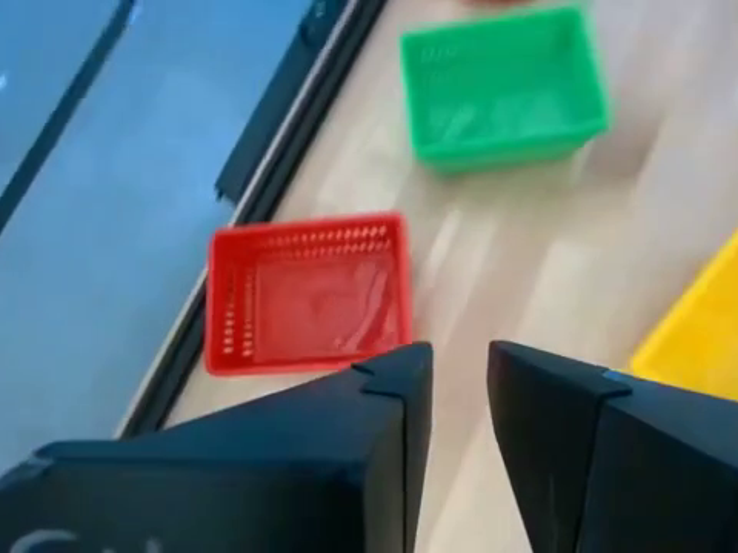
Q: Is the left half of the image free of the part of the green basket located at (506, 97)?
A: yes
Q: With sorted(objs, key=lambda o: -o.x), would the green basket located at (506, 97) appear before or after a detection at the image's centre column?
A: before
